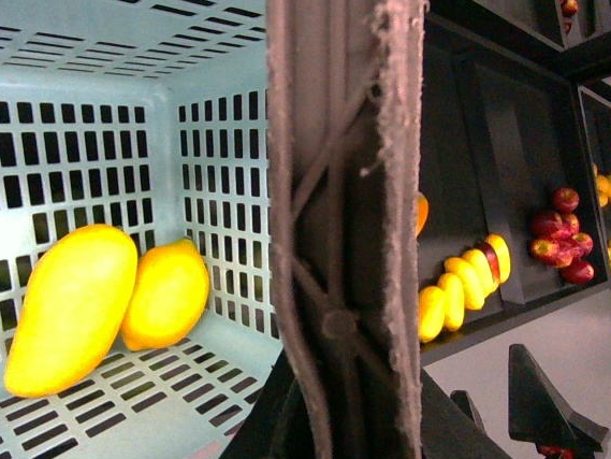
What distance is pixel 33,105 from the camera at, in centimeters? The camera is 28 centimeters from pixel 33,105.
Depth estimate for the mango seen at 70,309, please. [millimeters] I'd say 257 millimeters.
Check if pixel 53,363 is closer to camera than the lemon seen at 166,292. Yep.
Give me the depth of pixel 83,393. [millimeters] It's about 282 millimeters away.
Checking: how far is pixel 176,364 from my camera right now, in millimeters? Roughly 315 millimeters.
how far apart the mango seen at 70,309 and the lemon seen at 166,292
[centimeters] About 7 centimeters apart.
